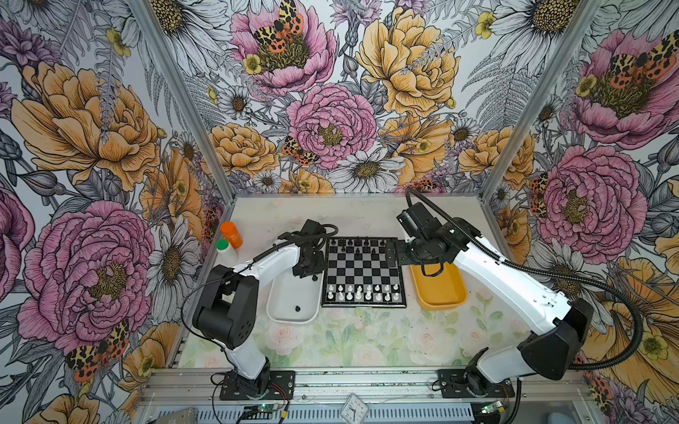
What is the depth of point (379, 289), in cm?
92.0
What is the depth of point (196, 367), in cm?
78.6
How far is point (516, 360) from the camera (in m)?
0.530
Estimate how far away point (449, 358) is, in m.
0.810
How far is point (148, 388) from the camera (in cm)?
75.8
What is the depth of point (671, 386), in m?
0.562
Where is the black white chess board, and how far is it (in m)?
(357, 271), 0.972 m
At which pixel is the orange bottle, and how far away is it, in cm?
(230, 232), 100.2 cm
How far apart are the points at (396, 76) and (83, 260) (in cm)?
97.6
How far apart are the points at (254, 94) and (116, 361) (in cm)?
86.5
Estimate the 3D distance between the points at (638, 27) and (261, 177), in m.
1.245
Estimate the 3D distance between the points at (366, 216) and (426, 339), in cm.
53.9
